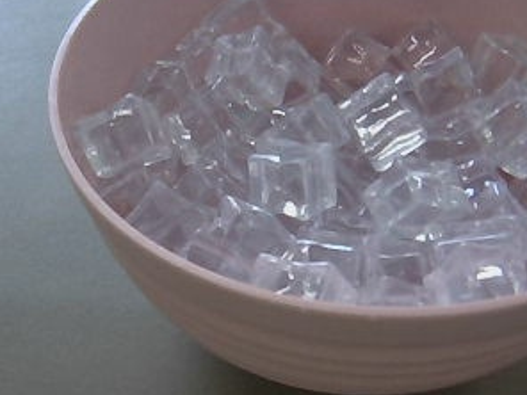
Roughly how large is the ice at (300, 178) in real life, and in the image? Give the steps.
True size ≈ 3.0 cm
Opposite edges: (250, 178), (335, 178)
Size in pixels = 335 − 250 = 85 px
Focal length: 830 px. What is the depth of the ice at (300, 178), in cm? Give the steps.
Distance from the camera = focal length × true size / size in pixels = 830 × 3.0 / 85 = 29.3 cm
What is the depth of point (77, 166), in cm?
24.3
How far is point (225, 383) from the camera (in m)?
0.310
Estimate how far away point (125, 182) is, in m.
0.277
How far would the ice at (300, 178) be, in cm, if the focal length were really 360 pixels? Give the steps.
Distance from the camera = focal length × true size / size in pixels = 360 × 3.0 / 85 = 12.7 cm
